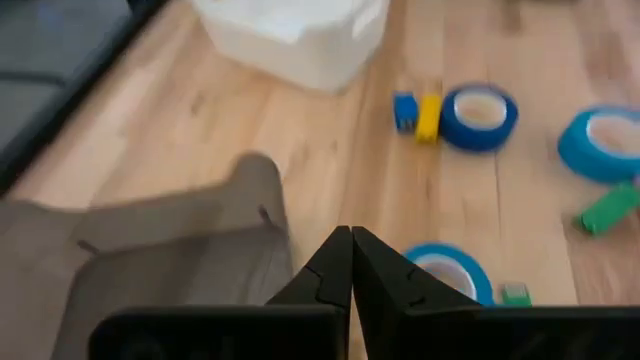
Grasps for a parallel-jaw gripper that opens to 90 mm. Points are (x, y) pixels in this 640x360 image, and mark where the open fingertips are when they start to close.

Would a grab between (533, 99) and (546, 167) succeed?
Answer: No

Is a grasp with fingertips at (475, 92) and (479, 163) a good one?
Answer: Yes

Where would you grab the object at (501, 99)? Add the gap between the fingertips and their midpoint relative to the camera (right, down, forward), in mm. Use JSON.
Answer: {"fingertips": [[441, 93], [459, 164]], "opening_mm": 85, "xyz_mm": [115, -52, 290]}

